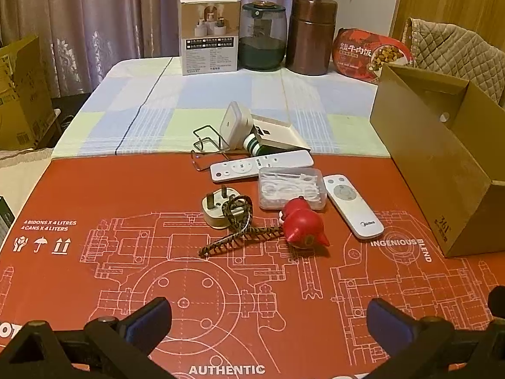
Should the robot plan a narrower path for the red figurine than for the cardboard box at [487, 189]? yes
Swiping on a touchscreen showing this image from the white plug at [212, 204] straight over to the red figurine, would the swipe go right or left? right
Would a sleeve tailored to the cardboard box at [487, 189] be too loose on the long white remote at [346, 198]? yes
Which one, the white plug or the long white remote, is not the leftmost of the two? the long white remote
If a hand at the photo's centre reaches for the cardboard box at [487, 189], does it go left or right? right
